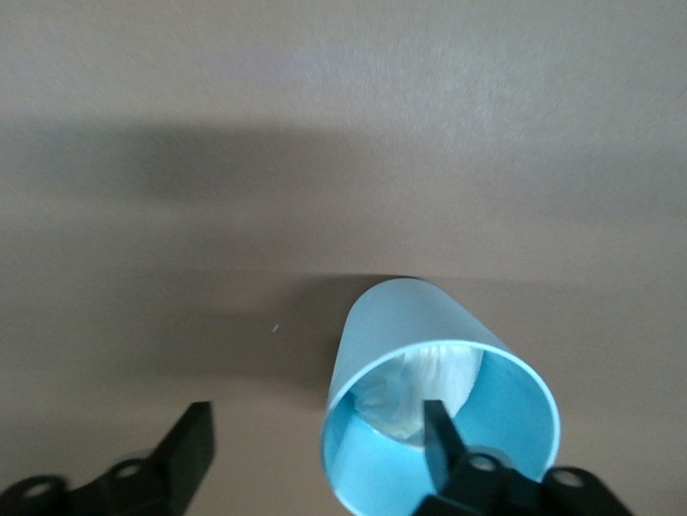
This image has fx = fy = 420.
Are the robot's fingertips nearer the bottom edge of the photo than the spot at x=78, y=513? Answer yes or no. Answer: No.
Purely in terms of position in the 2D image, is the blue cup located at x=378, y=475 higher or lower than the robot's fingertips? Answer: Lower.
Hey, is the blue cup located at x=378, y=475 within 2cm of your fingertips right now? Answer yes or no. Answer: No.
